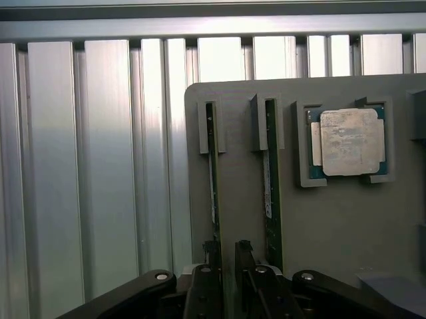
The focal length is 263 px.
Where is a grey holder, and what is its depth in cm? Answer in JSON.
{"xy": [239, 167], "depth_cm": 18.1}
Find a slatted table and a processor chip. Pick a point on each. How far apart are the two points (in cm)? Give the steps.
Slatted table: pixel (100, 167), depth ≈ 18.9 cm
Processor chip: pixel (349, 141), depth ≈ 16.9 cm
Gap in the image plane ≈ 17.1 cm
Depth gap = 18.9 − 16.9 = 2.0 cm
Straight-line distance = √(gap in the image plane² + depth gap²) = √(17.1² + 2.0²) = 17.2 cm
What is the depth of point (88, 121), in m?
0.19
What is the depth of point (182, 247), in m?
0.19
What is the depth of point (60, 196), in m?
0.19
